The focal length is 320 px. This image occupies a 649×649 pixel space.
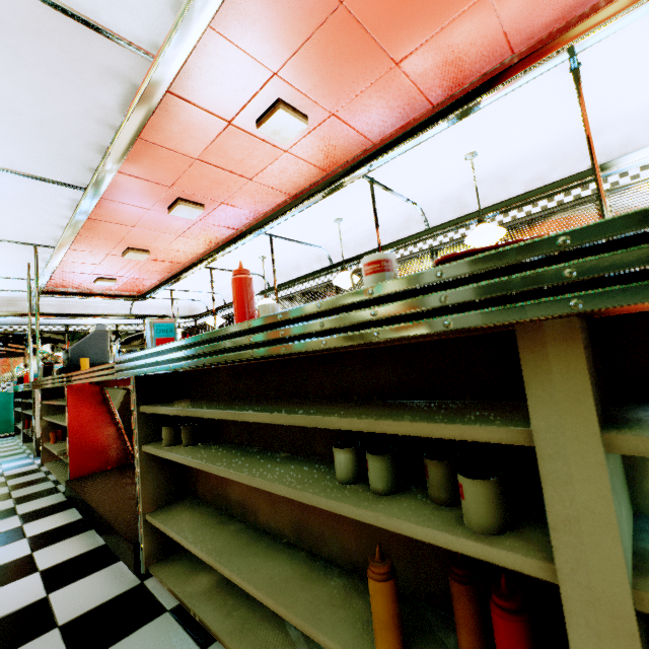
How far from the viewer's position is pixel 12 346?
798cm

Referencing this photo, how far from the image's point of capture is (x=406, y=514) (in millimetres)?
727

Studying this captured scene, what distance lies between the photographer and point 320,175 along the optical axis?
3.96 meters

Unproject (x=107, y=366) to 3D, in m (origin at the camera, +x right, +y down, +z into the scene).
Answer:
(-1.45, 0.28, 2.17)

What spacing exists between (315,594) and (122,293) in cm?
883

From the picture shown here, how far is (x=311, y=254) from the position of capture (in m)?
6.43

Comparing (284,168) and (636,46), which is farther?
(284,168)

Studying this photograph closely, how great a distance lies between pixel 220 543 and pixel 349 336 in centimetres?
128

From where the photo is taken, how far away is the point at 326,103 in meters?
2.84

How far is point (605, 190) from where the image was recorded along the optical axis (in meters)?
3.64

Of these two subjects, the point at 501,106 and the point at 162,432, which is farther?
the point at 501,106

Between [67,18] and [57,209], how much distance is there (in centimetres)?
262

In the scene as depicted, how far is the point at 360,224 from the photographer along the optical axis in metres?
5.31

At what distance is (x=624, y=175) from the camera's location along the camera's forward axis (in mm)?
3549

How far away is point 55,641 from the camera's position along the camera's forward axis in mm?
1339

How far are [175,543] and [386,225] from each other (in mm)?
4869

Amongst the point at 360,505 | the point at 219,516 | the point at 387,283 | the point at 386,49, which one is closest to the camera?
the point at 387,283

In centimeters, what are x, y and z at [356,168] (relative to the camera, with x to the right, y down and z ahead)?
(35, -172, 359)

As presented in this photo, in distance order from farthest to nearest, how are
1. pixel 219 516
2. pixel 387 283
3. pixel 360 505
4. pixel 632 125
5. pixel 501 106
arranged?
1. pixel 632 125
2. pixel 501 106
3. pixel 219 516
4. pixel 360 505
5. pixel 387 283

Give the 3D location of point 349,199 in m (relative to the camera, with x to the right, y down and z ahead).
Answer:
(0.34, -1.70, 4.40)

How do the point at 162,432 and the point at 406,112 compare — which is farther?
the point at 406,112

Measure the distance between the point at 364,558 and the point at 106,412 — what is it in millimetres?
3339

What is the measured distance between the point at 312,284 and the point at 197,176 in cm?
346
